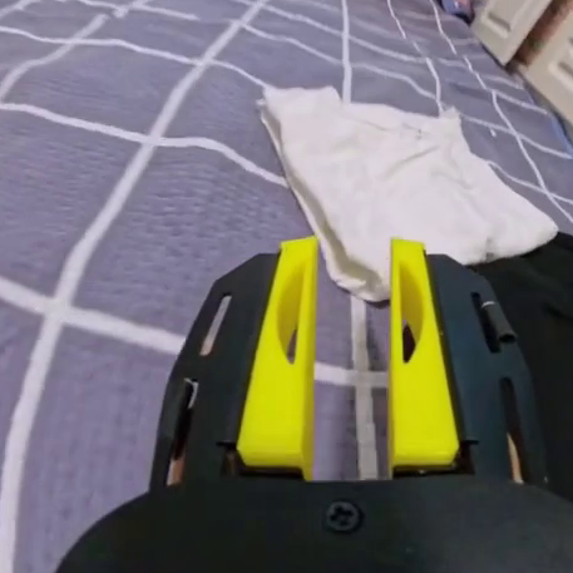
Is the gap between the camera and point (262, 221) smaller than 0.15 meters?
no
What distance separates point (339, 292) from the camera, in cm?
31.0 centimeters from the camera.
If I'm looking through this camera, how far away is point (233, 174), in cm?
Roughly 36.0 centimeters.
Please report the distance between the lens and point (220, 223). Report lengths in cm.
Somewhere near 32.3 centimeters.
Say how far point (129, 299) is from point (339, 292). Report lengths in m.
Roughly 0.174 meters in a straight line.
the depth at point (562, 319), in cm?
34.0 centimeters.
